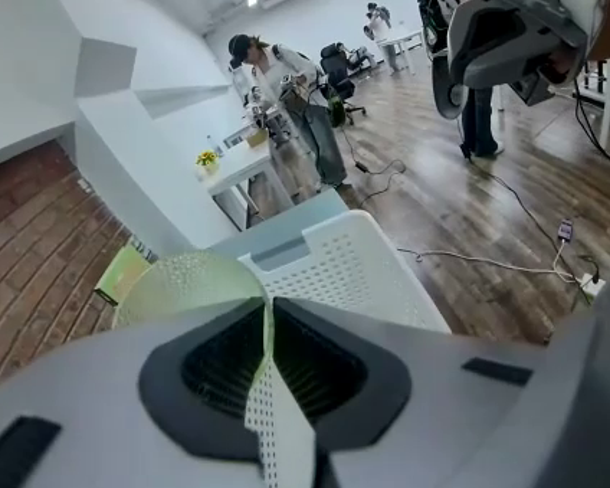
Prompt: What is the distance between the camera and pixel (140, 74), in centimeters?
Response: Pixel (140, 74) sits about 79.0 centimeters away.

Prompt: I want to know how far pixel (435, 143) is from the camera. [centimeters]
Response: Depth: 183.3 centimeters.

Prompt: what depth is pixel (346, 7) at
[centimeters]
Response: Roughly 330.0 centimeters from the viewpoint.

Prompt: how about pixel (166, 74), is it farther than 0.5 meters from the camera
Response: Yes.

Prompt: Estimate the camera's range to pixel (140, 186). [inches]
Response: The camera is 24.8 inches from pixel (140, 186).

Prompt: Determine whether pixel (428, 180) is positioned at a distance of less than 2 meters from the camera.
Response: Yes.

